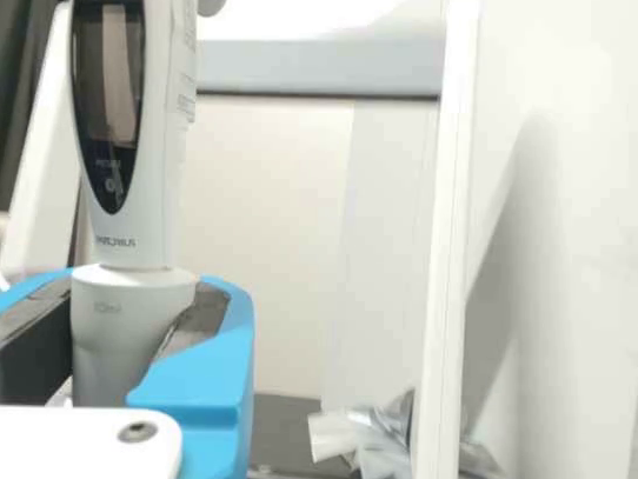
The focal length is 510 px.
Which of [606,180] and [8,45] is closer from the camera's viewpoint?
[606,180]

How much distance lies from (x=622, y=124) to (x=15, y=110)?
1166mm

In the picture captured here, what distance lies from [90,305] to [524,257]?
304 mm

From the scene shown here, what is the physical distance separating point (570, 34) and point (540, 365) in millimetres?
209

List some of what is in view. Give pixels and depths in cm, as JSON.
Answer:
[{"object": "pipette", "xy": [128, 227], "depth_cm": 10.8}]

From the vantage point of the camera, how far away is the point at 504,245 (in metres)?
0.37

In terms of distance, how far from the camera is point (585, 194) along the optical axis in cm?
31.1

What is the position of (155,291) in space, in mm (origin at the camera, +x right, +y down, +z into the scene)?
(-34, 11, 106)

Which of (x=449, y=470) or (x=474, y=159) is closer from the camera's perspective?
(x=449, y=470)

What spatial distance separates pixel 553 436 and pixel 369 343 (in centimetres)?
23.0

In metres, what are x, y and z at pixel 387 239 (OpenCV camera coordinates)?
(0.070, 0.000, 0.521)

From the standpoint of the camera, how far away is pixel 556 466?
0.31m

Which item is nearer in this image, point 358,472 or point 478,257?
point 358,472

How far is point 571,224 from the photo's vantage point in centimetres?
31.7

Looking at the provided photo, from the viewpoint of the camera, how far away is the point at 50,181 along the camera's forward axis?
33.0 cm

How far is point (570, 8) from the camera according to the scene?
33.5 cm

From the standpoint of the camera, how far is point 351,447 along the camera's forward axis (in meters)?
0.33

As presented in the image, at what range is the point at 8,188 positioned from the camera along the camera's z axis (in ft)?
3.52
